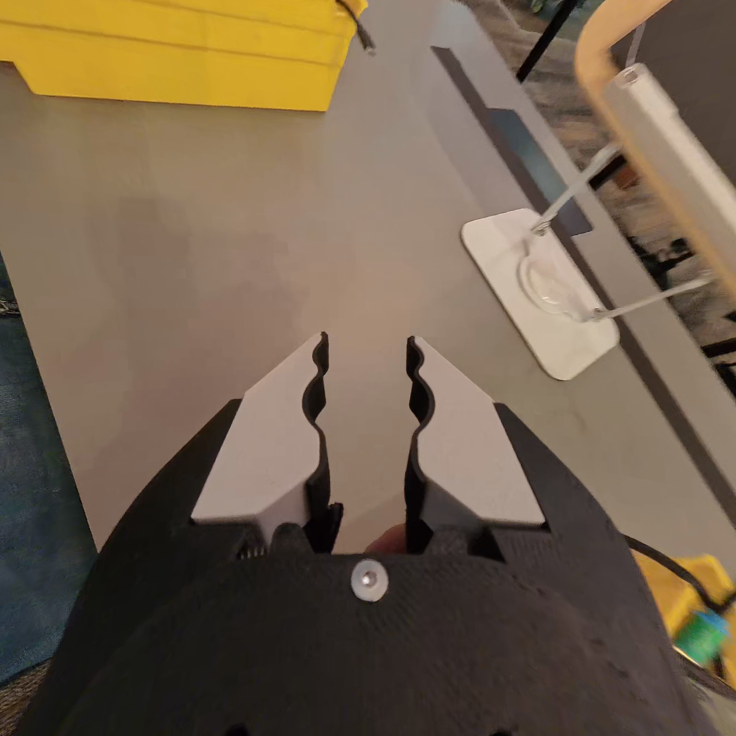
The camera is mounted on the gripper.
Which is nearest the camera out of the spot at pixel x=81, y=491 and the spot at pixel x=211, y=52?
spot at pixel x=81, y=491
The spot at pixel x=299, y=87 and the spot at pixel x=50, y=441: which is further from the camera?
spot at pixel x=299, y=87
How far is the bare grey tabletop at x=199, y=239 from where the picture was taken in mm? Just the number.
263
